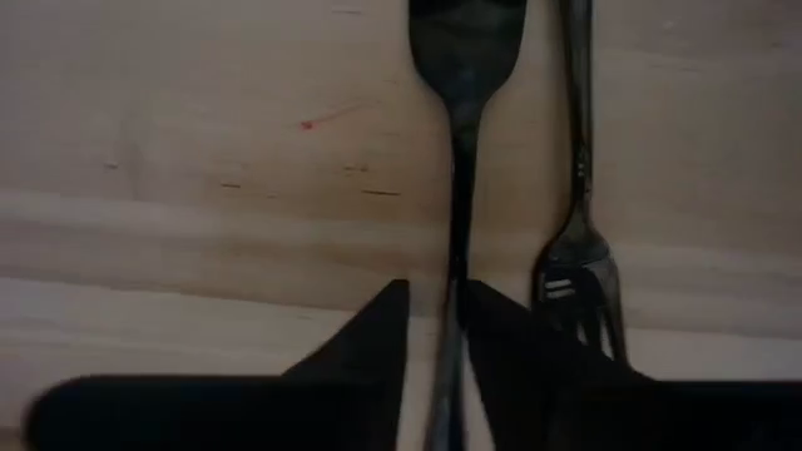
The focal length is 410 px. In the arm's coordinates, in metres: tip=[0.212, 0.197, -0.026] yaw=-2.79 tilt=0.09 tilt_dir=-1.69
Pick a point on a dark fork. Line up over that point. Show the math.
Dark fork: pixel (463, 188)
Going straight down, the gripper lands at: (441, 300)
Offset right in the picture ≈ 0.003 m
Offset up in the picture ≈ 0.032 m
Picture right, in the arm's axes = (cos(yaw), sin(yaw)) = (cos(-2.79), sin(-2.79)) = (-0.939, -0.344)
Picture up, in the arm's axes = (-sin(yaw), cos(yaw)) = (0.344, -0.939)
Move = offset right · picture right + offset up · picture up = 0.003 · (-0.939, -0.344) + 0.032 · (0.344, -0.939) = (0.008, -0.031) m
Goal = tip + move = (0.212, 0.197) + (0.008, -0.031) = (0.220, 0.166) m
Distance to move = √(0.008² + (-0.031)²) = 0.032 m
Lined up to begin with (within 0.02 m)? 0.032 ≥ 0.02, so no
